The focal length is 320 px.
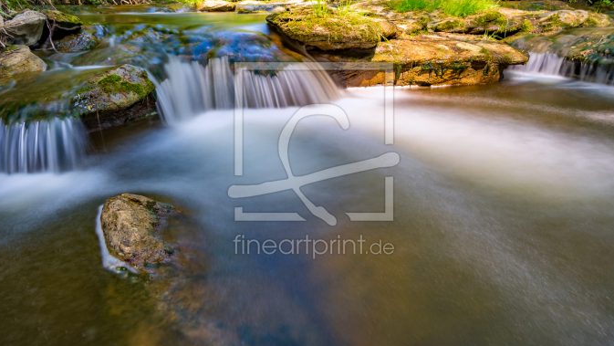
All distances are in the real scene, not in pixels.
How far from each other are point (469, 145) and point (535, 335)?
244 centimetres

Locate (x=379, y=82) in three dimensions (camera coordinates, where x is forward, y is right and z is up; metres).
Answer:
(5.93, 1.38, 1.73)

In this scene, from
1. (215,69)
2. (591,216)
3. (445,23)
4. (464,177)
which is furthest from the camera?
(445,23)

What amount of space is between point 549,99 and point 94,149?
21.8 ft

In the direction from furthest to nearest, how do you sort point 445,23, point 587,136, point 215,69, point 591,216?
point 445,23 > point 215,69 > point 587,136 > point 591,216

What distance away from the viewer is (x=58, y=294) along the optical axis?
69.1 inches

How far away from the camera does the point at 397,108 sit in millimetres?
4924

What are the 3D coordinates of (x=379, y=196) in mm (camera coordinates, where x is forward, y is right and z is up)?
(2697, 618, -198)

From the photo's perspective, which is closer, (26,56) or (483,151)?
(483,151)

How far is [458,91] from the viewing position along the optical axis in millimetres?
5633

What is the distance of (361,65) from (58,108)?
4482mm

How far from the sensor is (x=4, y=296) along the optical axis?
177cm

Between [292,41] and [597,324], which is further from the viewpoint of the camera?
[292,41]

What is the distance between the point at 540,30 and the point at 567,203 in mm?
6623

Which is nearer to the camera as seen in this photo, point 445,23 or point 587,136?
point 587,136

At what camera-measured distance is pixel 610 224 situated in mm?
2239

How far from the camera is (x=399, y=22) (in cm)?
657

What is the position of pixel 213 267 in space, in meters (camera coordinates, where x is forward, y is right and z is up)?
(1.98, -0.57, -0.58)

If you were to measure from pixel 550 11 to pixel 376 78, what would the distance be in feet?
17.4

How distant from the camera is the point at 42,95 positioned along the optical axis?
11.7 feet

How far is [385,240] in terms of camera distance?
7.16 feet

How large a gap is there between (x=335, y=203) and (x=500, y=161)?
1.88 metres

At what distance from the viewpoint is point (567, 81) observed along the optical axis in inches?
236
